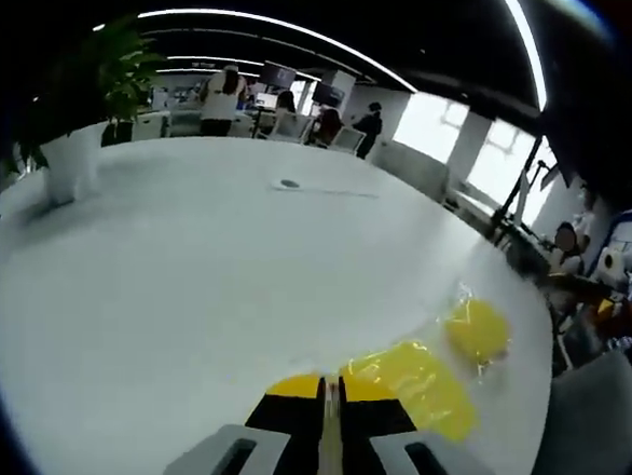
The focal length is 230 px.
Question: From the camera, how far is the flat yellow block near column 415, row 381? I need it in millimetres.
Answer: 108

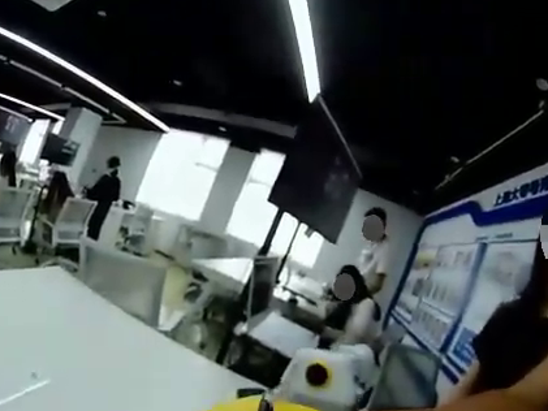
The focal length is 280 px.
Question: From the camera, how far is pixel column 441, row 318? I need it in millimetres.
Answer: 2067

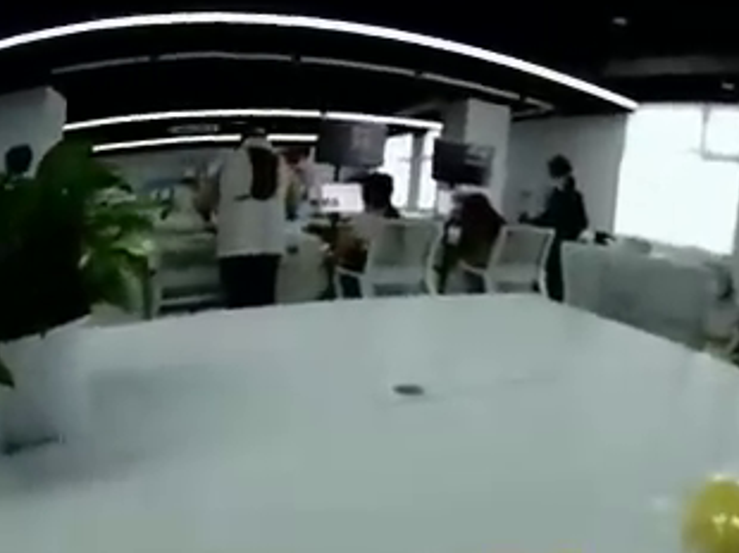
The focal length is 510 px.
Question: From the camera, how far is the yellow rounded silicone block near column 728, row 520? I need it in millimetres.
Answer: 271

